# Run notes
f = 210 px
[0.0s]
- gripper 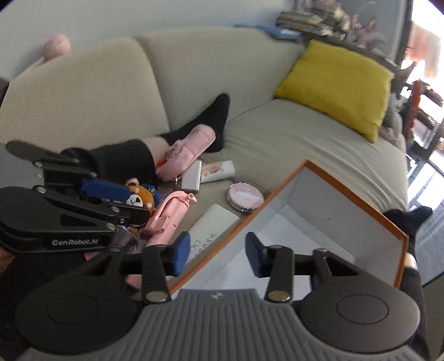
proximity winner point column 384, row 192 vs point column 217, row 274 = point column 217, row 274
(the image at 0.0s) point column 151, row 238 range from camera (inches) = 11.3
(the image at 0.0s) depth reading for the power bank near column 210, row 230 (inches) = 12.4
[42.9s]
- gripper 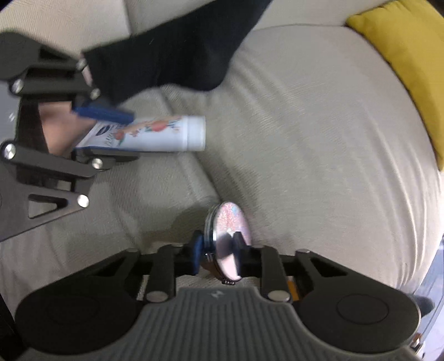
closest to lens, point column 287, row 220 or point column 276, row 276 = point column 276, row 276
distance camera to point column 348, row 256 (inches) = 7.9
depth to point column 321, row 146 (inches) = 8.4
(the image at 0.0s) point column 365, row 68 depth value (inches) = 23.2
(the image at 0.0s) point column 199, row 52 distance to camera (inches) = 18.8
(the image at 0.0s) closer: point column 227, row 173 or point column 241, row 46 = point column 227, row 173
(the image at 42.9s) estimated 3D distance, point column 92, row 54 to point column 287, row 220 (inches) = 10.1
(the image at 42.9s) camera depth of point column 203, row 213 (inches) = 7.2
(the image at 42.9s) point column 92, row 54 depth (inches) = 5.5
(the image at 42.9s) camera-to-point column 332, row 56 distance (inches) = 10.2
